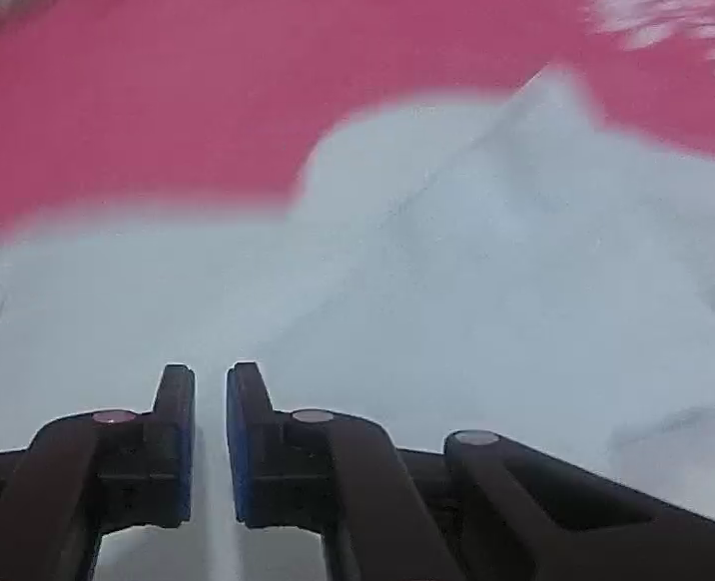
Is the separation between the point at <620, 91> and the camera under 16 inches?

Yes

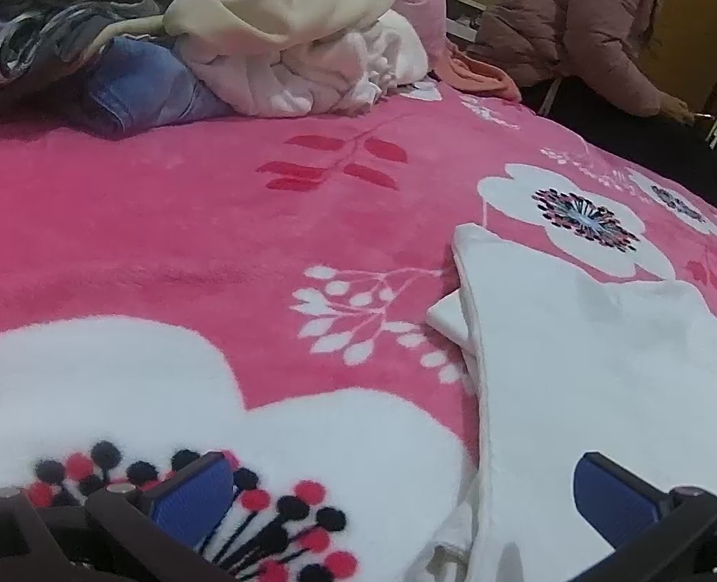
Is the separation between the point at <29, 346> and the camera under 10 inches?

Yes

